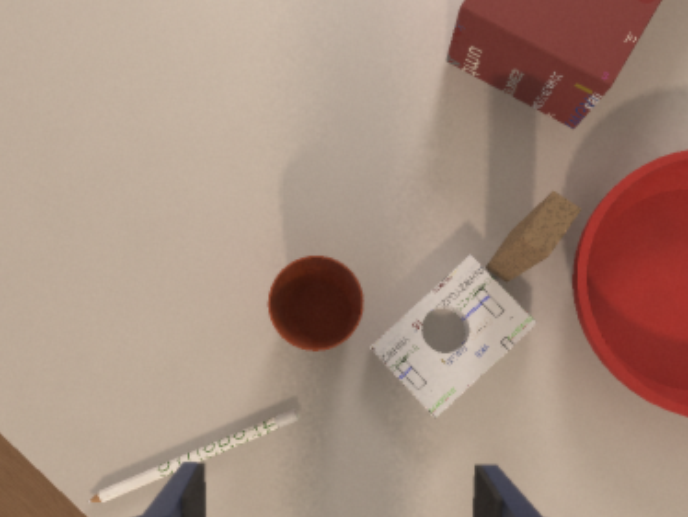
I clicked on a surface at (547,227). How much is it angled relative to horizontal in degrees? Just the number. 0
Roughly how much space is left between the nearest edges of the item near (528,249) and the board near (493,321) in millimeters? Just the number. 4
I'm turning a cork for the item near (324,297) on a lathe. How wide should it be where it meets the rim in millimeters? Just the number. 47
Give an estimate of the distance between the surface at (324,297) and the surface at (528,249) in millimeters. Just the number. 125
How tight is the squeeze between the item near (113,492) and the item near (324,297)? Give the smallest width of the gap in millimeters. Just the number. 40
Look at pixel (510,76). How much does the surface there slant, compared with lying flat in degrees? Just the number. 90
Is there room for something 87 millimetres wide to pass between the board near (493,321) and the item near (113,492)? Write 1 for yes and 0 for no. 0
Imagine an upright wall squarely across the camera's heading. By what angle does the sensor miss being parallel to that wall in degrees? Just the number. 79
